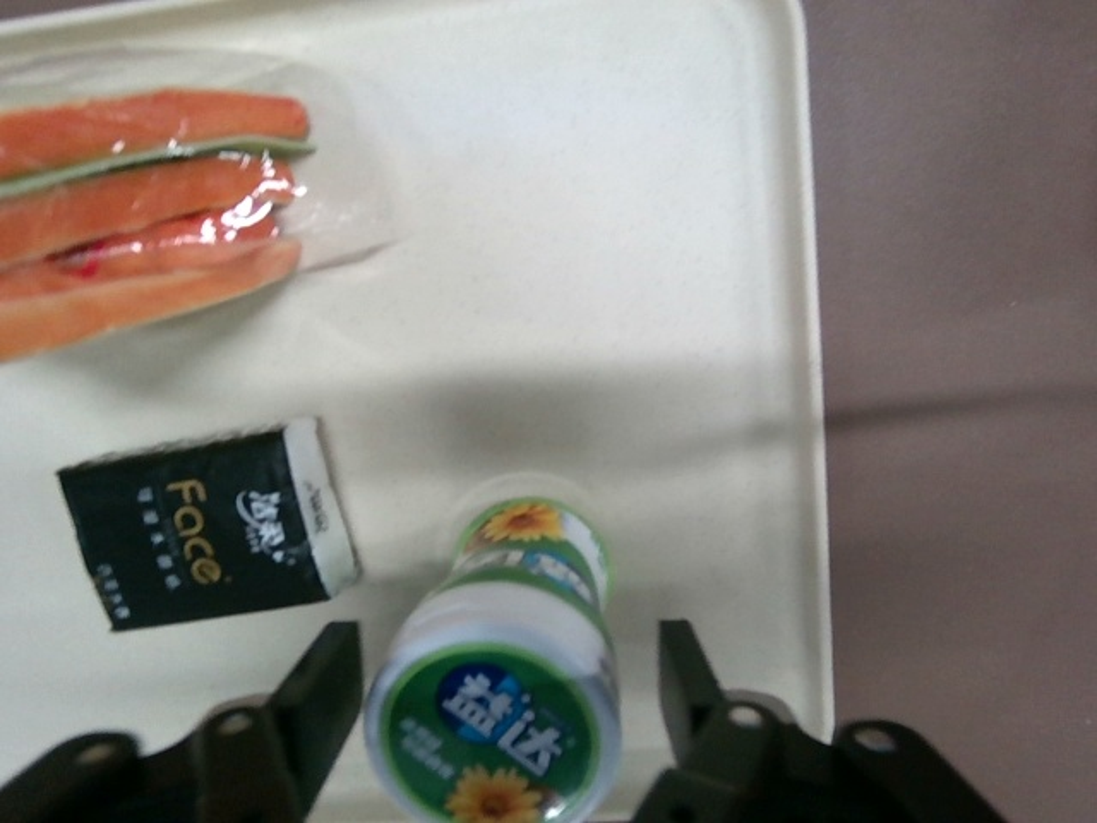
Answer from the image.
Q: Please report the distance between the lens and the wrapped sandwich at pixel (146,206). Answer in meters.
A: 0.149 m or so.
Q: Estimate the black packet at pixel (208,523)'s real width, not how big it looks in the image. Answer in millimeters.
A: Approximately 52 mm.
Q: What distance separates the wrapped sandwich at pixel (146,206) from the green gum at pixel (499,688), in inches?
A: Somewhere around 5.2 in.
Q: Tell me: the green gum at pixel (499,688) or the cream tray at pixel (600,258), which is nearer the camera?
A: The green gum is the nearer one.
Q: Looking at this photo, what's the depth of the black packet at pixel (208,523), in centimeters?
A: It's roughly 18.9 cm from the lens.
